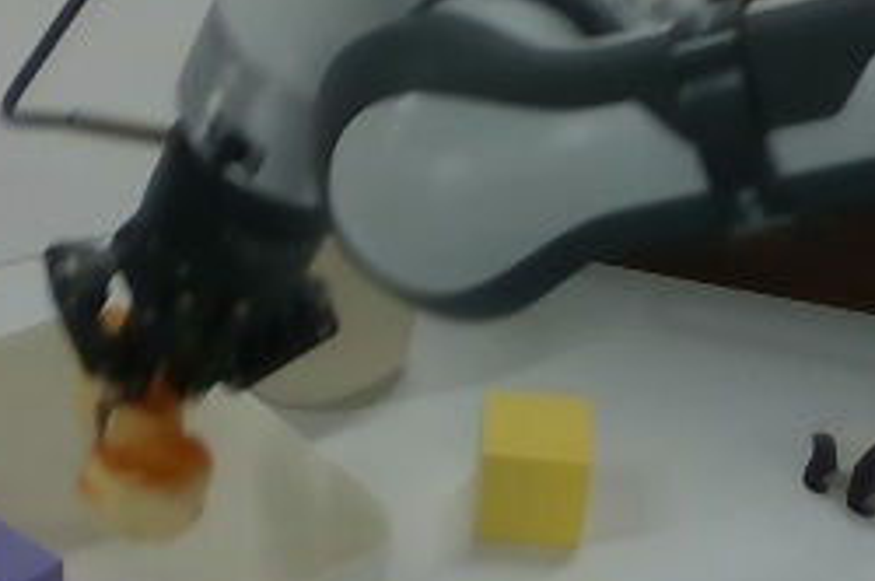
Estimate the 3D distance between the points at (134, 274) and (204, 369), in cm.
7.0
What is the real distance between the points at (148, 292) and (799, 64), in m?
0.35
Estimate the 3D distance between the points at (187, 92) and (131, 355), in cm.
14.0
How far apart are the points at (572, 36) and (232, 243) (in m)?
0.20
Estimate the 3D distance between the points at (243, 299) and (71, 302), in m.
0.07
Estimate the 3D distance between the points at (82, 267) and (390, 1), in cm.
19.4
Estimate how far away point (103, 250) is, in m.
0.87
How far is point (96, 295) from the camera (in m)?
0.87
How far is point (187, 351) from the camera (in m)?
0.93
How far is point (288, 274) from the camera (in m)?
0.85
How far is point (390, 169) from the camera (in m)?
0.66
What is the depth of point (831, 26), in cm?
61.0
